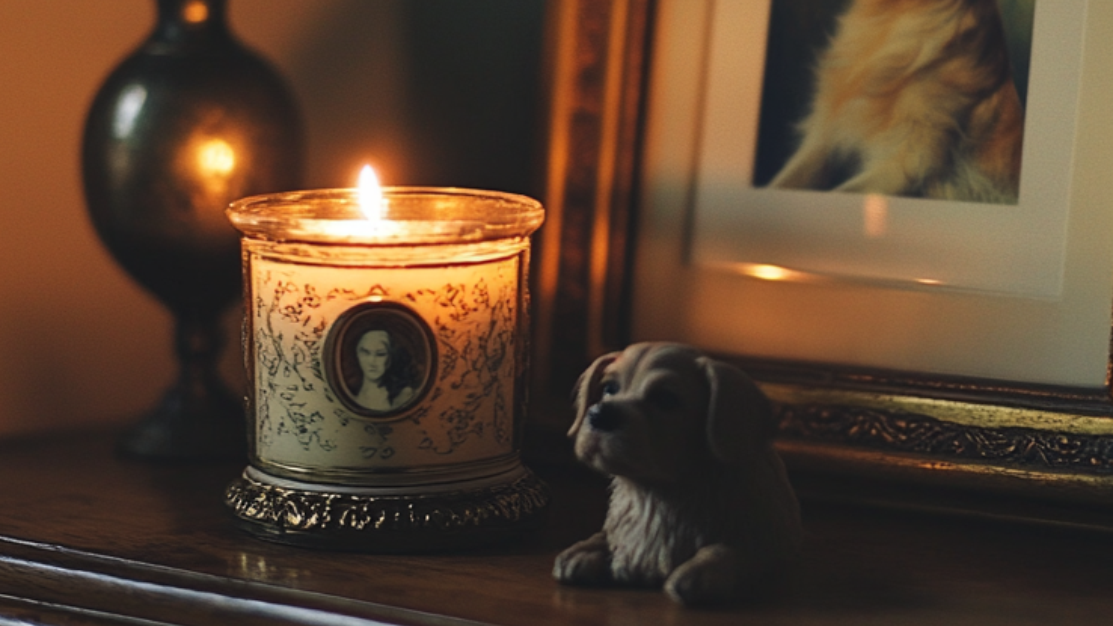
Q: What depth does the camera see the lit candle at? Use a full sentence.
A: The z-distance from the camera to the lit candle is 29.1 inches.
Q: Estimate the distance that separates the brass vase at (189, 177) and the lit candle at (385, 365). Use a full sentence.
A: Taking depth into account, the brass vase at (189, 177) and the lit candle at (385, 365) are 5.3 inches apart.
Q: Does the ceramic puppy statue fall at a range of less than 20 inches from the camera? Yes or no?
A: No.
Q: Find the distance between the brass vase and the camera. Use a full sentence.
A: In camera coordinates, the brass vase has a depth of 33.2 inches.
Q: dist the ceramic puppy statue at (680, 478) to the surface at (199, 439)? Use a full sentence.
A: In the real scene, the ceramic puppy statue at (680, 478) and the surface at (199, 439) are separated by 8.1 inches, point to point.
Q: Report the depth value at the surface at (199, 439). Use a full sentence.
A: In camera coordinates, the surface at (199, 439) has a depth of 33.4 inches.
